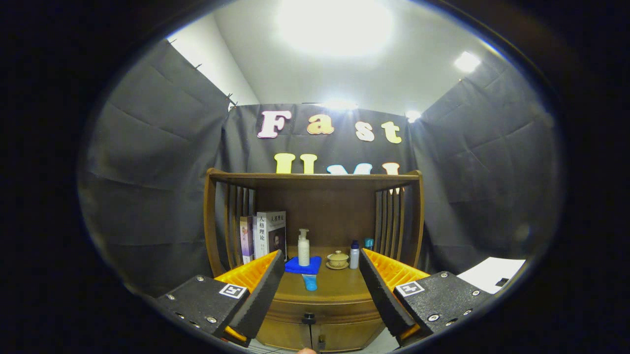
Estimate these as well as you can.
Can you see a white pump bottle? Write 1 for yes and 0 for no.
1

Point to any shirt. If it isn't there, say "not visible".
not visible

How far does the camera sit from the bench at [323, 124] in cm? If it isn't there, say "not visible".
not visible

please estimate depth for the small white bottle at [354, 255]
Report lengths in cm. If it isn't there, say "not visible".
53.1 centimeters

